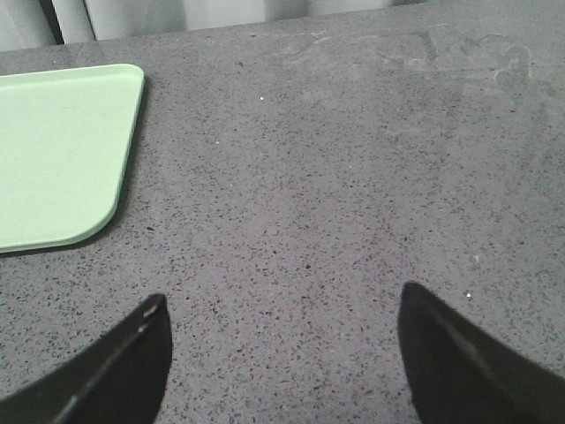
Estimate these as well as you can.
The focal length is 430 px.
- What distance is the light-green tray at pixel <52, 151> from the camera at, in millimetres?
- Approximately 405 millimetres.
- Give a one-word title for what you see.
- Countertop
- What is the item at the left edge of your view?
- It is a pale green tray or board with rounded corners.
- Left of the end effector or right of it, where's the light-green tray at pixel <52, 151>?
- That's left.
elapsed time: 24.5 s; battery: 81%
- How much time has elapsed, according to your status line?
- 24.5 seconds
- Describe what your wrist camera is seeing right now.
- I see a speckled grey-brown surface that is mostly bare. A pale green, flat item with rounded corners lies partly in view at the left. Two dark, blurry gripper fingers reach in from the bottom corners.
